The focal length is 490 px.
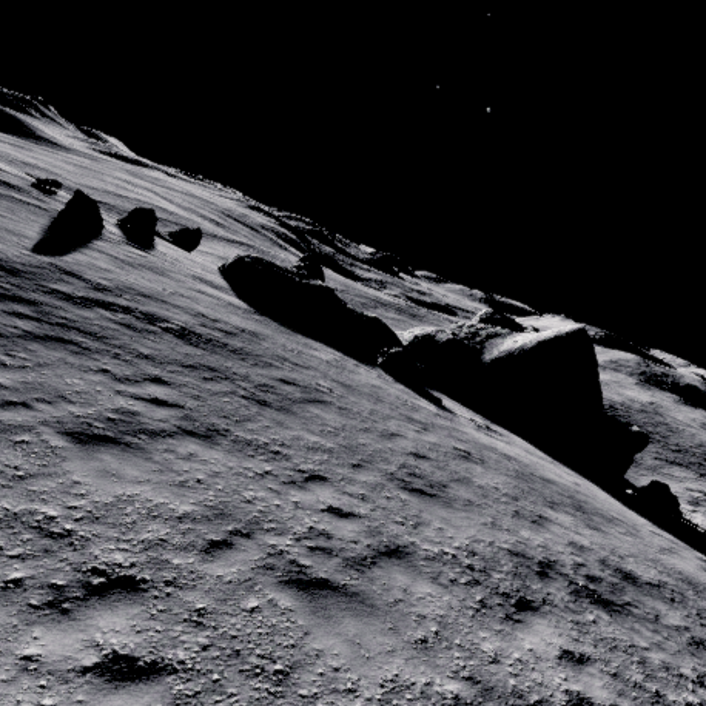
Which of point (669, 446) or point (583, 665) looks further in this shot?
point (669, 446)

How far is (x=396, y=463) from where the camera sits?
11.0 meters

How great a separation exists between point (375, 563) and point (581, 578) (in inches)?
183

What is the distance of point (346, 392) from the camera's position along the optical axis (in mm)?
14697

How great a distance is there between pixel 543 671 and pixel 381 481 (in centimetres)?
451

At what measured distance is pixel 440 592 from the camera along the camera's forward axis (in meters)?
7.03

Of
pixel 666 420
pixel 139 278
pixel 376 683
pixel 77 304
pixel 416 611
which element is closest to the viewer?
pixel 376 683

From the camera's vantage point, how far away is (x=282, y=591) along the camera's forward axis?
607cm

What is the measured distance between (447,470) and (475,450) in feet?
9.68

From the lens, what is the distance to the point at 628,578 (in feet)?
31.9

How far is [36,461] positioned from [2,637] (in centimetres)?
288

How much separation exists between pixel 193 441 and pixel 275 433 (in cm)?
184

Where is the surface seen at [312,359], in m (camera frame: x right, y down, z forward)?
(-1.27, 0.29, 16.67)

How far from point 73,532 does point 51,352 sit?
5.46m

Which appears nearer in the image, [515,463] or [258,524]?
[258,524]

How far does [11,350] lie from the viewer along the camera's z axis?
976cm

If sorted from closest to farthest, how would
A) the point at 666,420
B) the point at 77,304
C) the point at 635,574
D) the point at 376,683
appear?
1. the point at 376,683
2. the point at 635,574
3. the point at 77,304
4. the point at 666,420

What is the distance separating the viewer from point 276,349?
16.3 metres

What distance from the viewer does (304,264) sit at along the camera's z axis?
49.3 meters

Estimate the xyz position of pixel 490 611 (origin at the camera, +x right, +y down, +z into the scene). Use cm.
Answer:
(208, 388, 703)

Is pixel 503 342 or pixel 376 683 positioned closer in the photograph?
pixel 376 683

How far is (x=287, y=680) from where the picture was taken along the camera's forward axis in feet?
16.1

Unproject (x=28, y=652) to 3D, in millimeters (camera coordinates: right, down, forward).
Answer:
(-2751, 2591, 4445)
